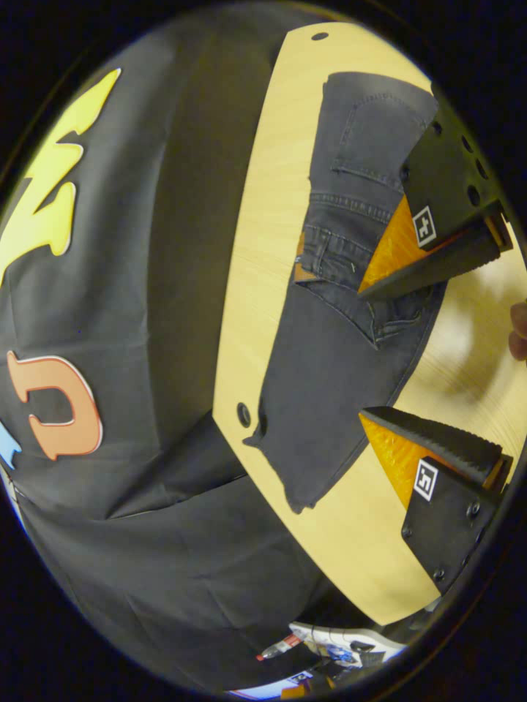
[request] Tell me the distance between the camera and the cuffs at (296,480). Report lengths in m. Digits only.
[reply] 0.324
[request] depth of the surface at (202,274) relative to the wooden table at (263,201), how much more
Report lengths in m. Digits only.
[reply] 0.069
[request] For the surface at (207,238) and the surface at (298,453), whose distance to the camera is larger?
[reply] surface at (207,238)
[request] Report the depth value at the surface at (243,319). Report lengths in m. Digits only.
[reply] 0.424
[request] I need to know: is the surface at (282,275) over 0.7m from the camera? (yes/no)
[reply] No.
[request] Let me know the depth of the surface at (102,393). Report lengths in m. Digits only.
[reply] 0.336
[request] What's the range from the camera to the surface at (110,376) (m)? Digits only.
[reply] 0.339
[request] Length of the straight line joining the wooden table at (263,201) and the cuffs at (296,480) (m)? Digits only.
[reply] 0.456
